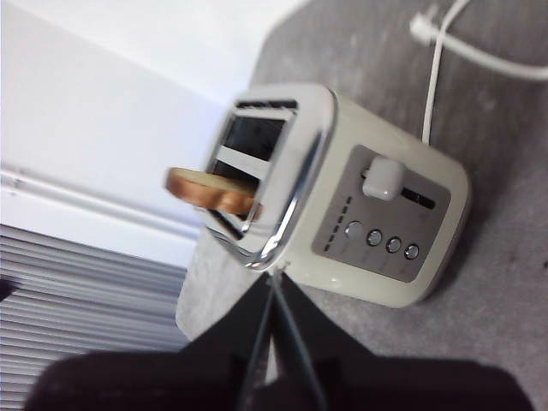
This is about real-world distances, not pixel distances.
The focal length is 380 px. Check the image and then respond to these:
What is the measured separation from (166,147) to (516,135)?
1276 mm

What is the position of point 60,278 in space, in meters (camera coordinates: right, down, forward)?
(-0.761, 0.257, 1.339)

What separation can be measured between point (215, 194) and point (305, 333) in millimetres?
237

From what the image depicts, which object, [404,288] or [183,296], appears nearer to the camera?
[404,288]

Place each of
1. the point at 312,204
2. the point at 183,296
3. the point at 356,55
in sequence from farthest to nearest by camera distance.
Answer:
the point at 183,296 > the point at 356,55 > the point at 312,204

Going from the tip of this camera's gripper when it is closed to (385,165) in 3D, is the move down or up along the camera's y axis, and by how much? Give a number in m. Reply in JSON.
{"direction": "up", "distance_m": 0.052}

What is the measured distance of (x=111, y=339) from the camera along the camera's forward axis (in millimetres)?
1449

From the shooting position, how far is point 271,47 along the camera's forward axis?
91.7 centimetres

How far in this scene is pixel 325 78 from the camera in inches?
25.50

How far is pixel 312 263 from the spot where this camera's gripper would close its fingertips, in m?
0.148

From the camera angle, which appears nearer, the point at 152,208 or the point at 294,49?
the point at 294,49

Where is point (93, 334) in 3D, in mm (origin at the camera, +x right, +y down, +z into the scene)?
(-684, 476, 1418)

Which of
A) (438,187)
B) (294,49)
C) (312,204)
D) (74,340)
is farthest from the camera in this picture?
(74,340)

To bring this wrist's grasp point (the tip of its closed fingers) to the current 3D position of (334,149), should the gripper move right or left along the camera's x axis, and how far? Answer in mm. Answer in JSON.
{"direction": "right", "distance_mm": 36}

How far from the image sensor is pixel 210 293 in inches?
31.27

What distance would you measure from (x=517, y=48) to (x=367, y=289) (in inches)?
10.28

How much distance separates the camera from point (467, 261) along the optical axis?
13.07 inches

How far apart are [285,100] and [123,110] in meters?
1.195

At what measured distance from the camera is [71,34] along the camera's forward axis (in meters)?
1.241

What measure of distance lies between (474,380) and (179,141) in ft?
4.846

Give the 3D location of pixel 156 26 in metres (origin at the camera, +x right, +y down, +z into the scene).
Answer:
(-0.379, -0.540, 1.179)

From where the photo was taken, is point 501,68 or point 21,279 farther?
point 21,279

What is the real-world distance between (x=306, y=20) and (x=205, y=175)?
567mm

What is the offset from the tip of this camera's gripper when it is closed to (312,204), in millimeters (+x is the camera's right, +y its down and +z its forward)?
(22, -26, 128)

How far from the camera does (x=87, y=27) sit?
1.226m

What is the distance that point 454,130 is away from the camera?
0.386 m

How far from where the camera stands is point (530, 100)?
0.329 meters
